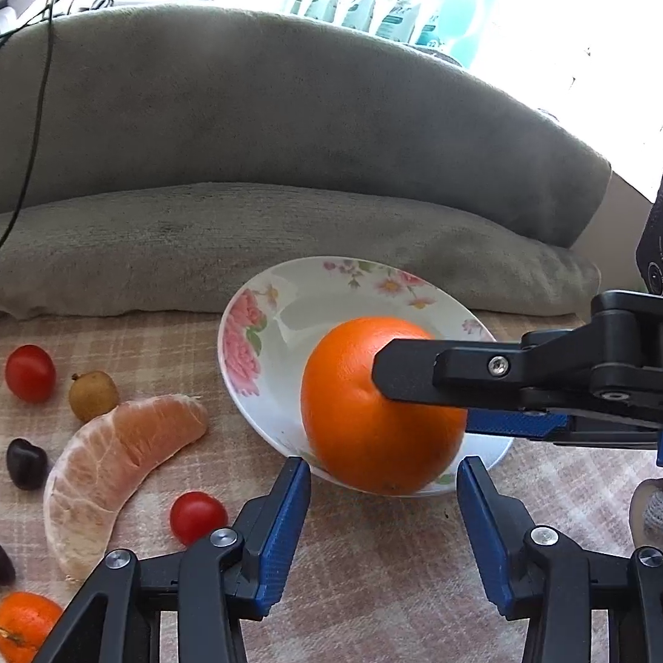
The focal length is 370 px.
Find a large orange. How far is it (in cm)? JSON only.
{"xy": [376, 443], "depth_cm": 11.0}
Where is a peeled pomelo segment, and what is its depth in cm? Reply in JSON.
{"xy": [120, 446], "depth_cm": 13.3}
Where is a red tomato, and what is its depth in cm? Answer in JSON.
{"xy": [197, 515], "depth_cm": 12.7}
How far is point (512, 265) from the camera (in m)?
0.324
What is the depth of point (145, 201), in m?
0.175
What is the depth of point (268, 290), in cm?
21.8
